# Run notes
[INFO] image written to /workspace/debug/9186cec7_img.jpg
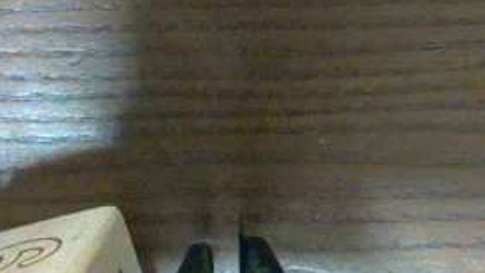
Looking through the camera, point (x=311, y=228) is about 0.105 meters away.
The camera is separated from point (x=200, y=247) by 0.092 meters.
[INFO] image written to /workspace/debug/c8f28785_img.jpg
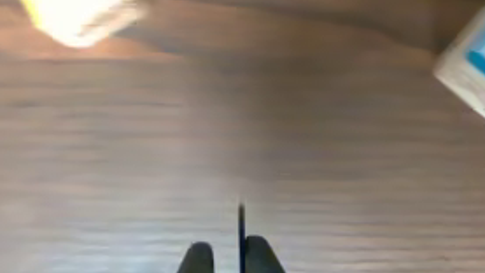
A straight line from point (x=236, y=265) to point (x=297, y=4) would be 0.093 meters long.
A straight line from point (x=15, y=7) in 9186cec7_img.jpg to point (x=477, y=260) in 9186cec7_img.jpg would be 0.094 meters long.
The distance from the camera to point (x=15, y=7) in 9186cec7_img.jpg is 0.096 meters.
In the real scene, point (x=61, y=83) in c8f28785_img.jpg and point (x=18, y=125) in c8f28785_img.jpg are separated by 0.022 meters, point to point.
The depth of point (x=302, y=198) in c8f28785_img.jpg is 0.197 meters.
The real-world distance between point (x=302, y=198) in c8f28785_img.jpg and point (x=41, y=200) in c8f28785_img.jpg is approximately 0.090 meters.
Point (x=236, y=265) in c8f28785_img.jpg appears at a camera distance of 0.196 meters.
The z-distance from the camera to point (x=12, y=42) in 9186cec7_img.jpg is 0.097 meters.
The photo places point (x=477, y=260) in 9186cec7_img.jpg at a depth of 0.107 meters.
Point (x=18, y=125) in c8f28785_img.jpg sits 0.199 meters from the camera.
